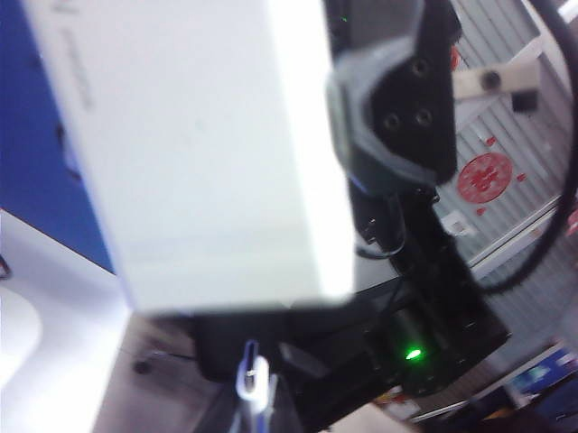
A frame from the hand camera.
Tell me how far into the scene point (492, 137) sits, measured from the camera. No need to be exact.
Point (492, 137) sits about 1.79 meters away.

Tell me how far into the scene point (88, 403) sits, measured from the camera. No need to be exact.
Point (88, 403) sits about 0.52 meters away.

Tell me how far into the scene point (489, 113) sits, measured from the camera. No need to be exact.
Point (489, 113) sits about 1.75 meters away.

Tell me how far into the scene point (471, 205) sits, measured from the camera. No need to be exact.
Point (471, 205) sits about 1.95 meters away.

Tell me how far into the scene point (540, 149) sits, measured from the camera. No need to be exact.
Point (540, 149) sits about 1.82 meters away.

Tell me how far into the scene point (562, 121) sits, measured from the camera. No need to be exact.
Point (562, 121) sits about 1.76 meters away.

